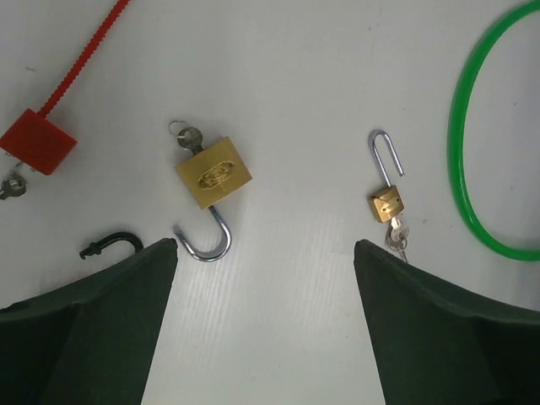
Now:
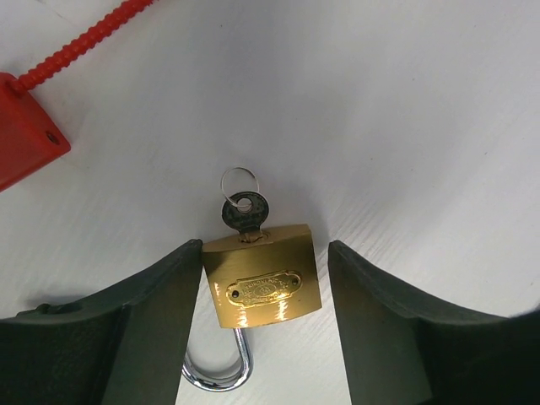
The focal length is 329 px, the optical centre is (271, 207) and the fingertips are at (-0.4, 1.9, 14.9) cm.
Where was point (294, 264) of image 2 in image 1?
[226, 156]
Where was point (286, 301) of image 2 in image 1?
[230, 177]
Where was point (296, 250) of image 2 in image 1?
[225, 149]
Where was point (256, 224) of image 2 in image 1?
[199, 143]
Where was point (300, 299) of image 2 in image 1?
[238, 174]
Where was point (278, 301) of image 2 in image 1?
[225, 179]
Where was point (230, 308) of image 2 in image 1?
[202, 193]
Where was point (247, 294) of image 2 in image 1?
[208, 180]
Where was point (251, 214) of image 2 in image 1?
[193, 139]
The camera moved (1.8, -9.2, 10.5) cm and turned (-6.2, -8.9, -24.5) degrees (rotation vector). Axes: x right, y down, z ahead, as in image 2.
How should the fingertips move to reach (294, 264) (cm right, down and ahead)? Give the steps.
In image 1: (226, 156)
Lens distortion: small
With the camera's turn undone = (226, 156) rotated by (6.2, 8.9, 24.5) degrees = (309, 116)
Shift in y = 116 − 264 = -148 px
Pixels from centre = 116 − 207 = -91 px
Depth = (focal length × move down − pixels from centre × move ahead) / shift = (329 × (-9.2) − (-91) × 10.5) / (-148) = (-3026.8 − (-955.5)) / (-148) = -2071.3 / (-148) = 14.0 cm
Right of the camera = (x − centre x) × depth / focal length = (294 − 271) × 14.0 / 329 = 1.0 cm
Down from the camera = (y − centre y) × depth / focal length = (264 − 207) × 14.0 / 329 = 2.4 cm
From the fingertips = (right, down, depth) − fingertips = (1.0, 2.4, 14.0) − (-0.4, 1.9, 14.9) = (1.4, 0.5, -0.9) cm
If I closed now, would that point be between the fingertips? yes
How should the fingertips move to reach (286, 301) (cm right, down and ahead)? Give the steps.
In image 1: (230, 177)
Lens distortion: small
With the camera's turn undone = (230, 177) rotated by (6.2, 8.9, 24.5) degrees = (303, 138)
Shift in y = 138 − 301 = -163 px
Pixels from centre = 138 − 207 = -69 px
Depth = (focal length × move down − pixels from centre × move ahead) / shift = (329 × (-9.2) − (-69) × 10.5) / (-163) = (-3026.8 − (-724.5)) / (-163) = -2302.3 / (-163) = 14.1 cm
Right of the camera = (x − centre x) × depth / focal length = (286 − 271) × 14.1 / 329 = 0.6 cm
Down from the camera = (y − centre y) × depth / focal length = (301 − 207) × 14.1 / 329 = 4.0 cm
From the fingertips = (right, down, depth) − fingertips = (0.6, 4.0, 14.1) − (-0.4, 1.9, 14.9) = (1.0, 2.1, -0.8) cm
If I closed now, would that point be between the fingertips? yes
